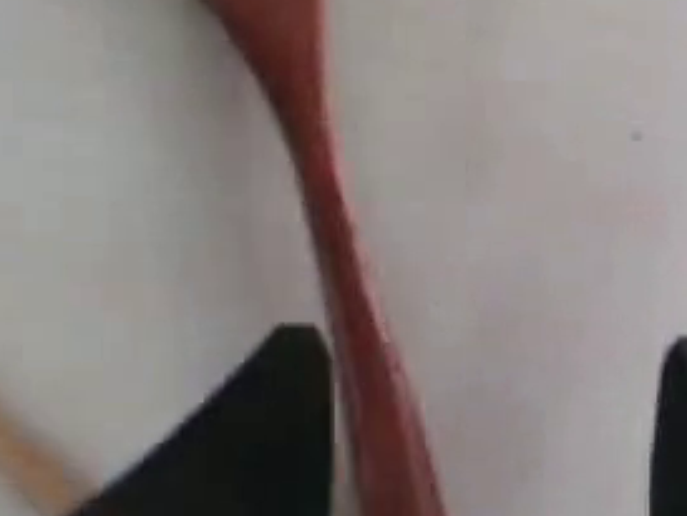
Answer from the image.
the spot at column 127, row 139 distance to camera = 176 millimetres
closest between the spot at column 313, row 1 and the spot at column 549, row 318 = The spot at column 313, row 1
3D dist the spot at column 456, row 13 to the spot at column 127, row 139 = 53 millimetres
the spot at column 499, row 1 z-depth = 189 millimetres
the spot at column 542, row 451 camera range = 220 millimetres
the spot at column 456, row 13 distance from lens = 187 millimetres
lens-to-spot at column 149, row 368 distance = 188 millimetres
